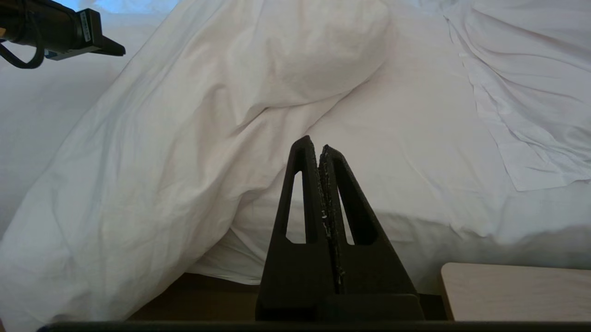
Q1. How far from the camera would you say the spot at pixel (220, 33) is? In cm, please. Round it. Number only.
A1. 46

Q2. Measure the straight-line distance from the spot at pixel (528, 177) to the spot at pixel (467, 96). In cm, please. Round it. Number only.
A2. 21

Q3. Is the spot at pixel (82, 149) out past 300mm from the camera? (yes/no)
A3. yes

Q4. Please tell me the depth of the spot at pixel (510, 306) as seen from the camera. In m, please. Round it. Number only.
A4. 0.37

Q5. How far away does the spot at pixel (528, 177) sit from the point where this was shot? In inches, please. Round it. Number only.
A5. 18

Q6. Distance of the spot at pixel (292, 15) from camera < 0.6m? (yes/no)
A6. yes

